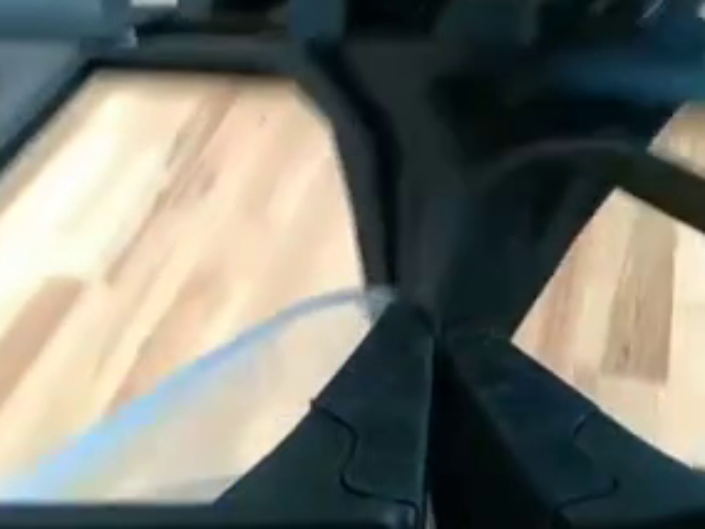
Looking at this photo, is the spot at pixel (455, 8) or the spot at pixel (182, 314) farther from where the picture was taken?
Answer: The spot at pixel (182, 314).
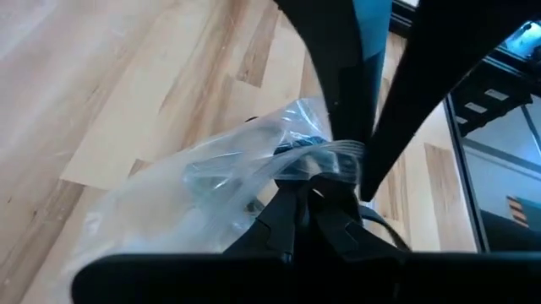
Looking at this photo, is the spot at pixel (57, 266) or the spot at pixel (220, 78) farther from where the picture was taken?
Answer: The spot at pixel (220, 78).
